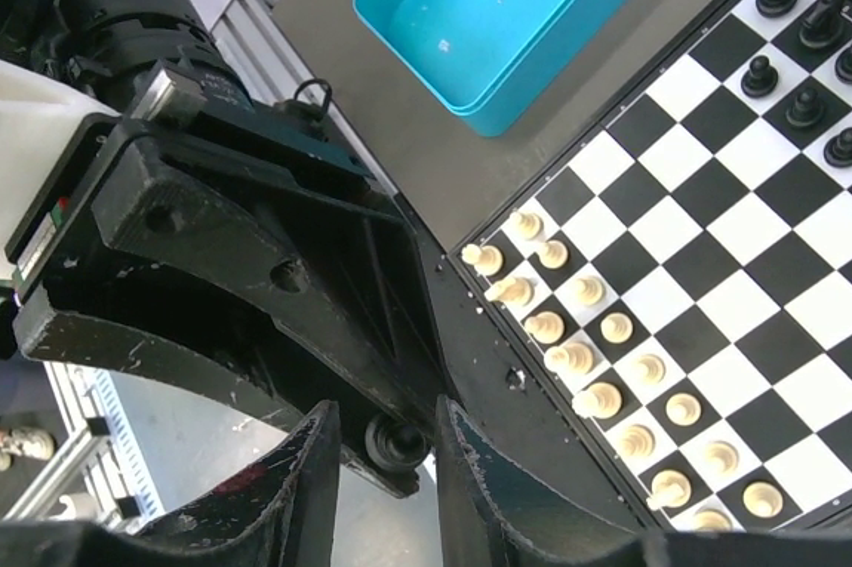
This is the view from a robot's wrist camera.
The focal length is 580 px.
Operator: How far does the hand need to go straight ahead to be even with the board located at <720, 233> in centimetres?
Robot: roughly 22.0 cm
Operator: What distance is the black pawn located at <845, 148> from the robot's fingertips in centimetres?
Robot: roughly 35.6 cm
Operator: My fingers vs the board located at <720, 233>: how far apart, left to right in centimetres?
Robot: 21.9 cm right
